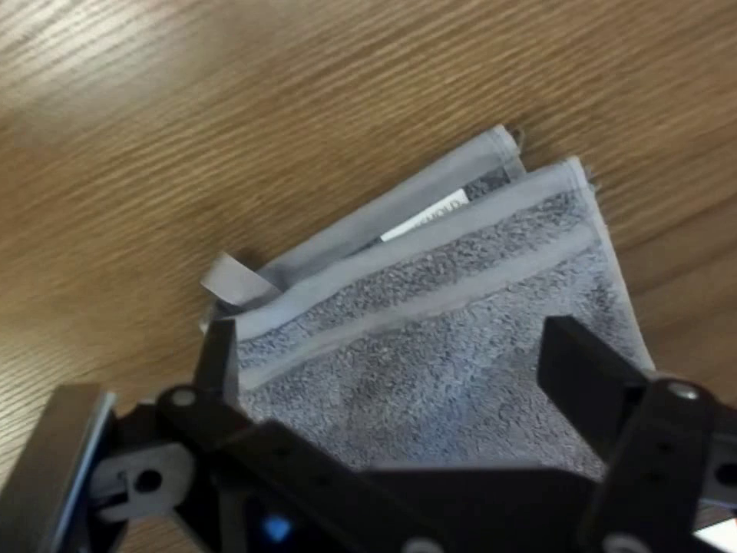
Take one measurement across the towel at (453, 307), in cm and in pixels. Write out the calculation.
Physical size ~ 16.4 cm
Edge pixels: (251, 300), (634, 315)
Apparent size = sqrt((634 - 251)**2 + (315 - 300)**2) = 383 px
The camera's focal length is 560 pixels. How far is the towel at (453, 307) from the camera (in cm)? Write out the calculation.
Depth = focal length * physical size / apparent size = 560 * 16.4 / 383 = 24.0 cm
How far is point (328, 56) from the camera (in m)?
0.237
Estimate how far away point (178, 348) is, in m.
0.282
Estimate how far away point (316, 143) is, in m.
0.248
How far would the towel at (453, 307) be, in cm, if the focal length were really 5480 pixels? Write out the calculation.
Depth = focal length * physical size / apparent size = 5480 * 16.4 / 383 = 234.7 cm
